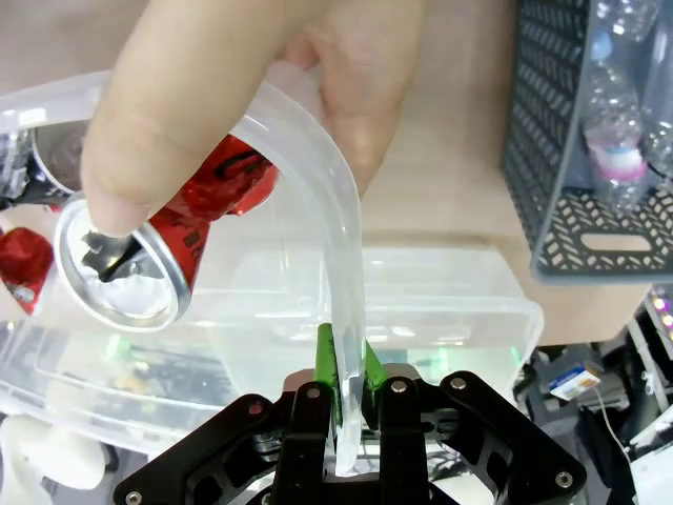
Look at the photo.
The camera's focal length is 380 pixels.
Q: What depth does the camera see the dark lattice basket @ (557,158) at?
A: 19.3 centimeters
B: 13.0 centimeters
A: A
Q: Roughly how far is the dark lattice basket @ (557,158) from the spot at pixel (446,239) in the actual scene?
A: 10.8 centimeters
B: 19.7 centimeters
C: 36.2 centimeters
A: B
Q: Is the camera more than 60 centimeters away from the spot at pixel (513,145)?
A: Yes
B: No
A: B
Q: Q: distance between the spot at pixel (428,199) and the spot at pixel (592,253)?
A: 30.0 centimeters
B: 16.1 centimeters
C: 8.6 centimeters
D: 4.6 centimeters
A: B
